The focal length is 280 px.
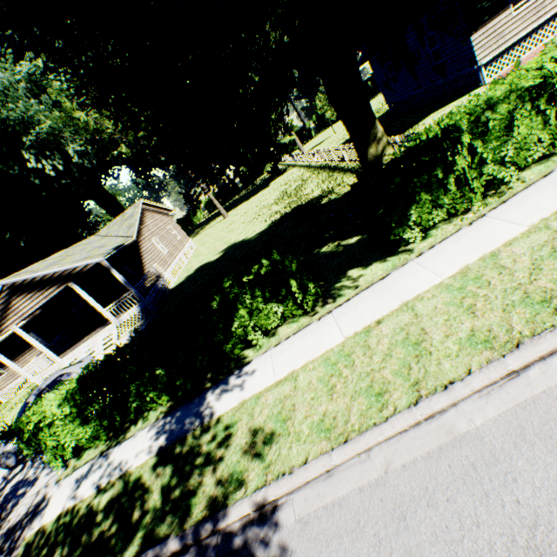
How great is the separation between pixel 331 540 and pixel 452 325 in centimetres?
346

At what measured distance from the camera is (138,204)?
78.4 ft

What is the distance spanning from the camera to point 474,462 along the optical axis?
314 centimetres

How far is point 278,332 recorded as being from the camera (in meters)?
7.64

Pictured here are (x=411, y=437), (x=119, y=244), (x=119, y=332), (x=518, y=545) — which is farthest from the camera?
(x=119, y=332)

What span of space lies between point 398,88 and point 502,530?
25342 mm

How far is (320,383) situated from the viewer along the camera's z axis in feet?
17.0

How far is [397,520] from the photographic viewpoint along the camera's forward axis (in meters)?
3.14

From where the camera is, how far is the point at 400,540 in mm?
2992

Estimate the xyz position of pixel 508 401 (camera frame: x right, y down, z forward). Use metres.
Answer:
(2.80, 1.50, 3.39)

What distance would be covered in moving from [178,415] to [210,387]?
1.02 metres

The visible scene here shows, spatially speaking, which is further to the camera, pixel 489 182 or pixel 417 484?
pixel 489 182

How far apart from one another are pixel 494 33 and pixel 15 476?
28.4m

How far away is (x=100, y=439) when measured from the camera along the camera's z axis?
8.20m

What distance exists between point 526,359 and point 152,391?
8.12 metres

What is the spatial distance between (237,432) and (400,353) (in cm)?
345

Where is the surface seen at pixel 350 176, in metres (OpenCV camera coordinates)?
(4.11, -5.86, 15.95)

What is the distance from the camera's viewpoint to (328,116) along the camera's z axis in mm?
36438

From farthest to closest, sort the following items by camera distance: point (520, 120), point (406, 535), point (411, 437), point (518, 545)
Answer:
point (520, 120)
point (411, 437)
point (406, 535)
point (518, 545)

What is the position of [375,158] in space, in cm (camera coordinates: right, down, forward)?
(264, -326, 758)

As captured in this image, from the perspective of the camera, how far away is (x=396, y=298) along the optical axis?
5.79m

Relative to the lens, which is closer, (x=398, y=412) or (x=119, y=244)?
(x=398, y=412)

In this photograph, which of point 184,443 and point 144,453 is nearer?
point 184,443
